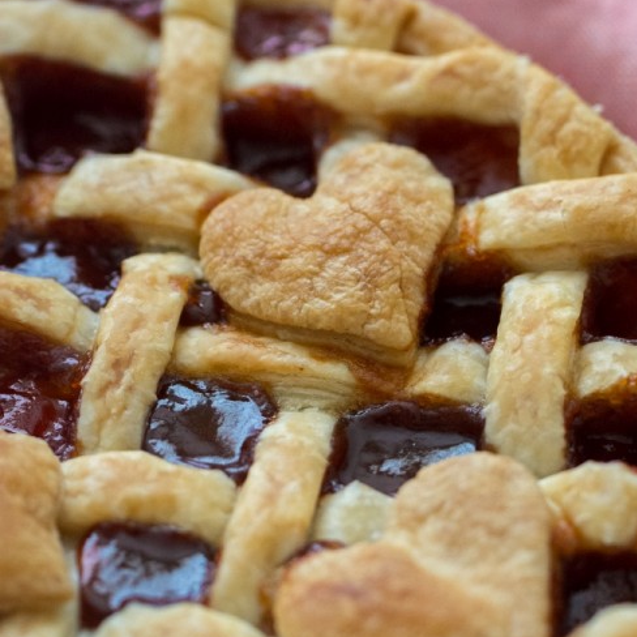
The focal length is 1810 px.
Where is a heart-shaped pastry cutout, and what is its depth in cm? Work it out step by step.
Position in the image: (336, 252)
Endpoints: (213, 286), (450, 218)
Apparent size = sqrt((450 - 213)^2 + (286 - 218)^2) = 247 px
Real size: about 4.9 cm
Distance from the camera = focal length * real size / apparent size = 1810 * 4.9 / 247 = 35.9 cm
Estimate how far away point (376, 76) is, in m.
0.39
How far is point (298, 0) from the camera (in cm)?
41.8
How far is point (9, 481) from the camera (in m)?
0.33
